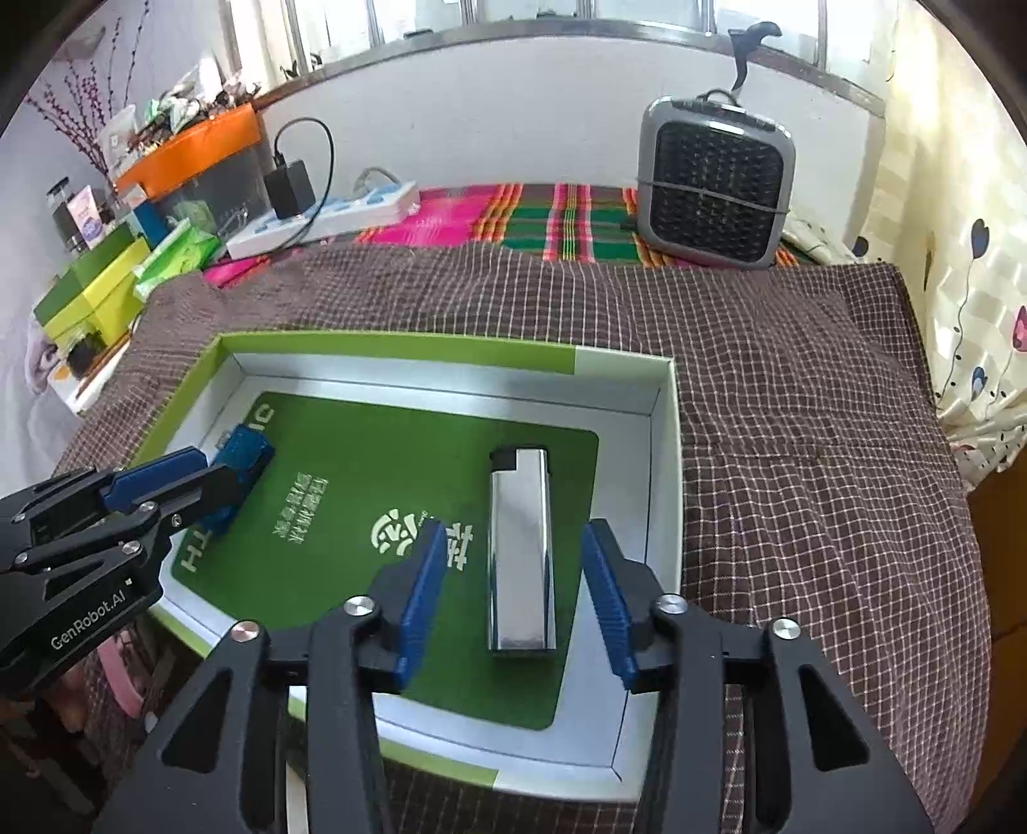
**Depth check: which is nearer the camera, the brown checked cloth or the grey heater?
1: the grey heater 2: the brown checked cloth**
2

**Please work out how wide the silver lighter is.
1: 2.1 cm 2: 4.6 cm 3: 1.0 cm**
1

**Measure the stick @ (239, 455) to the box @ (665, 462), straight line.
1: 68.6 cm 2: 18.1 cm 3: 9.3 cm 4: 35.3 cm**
2

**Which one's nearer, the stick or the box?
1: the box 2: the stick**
1

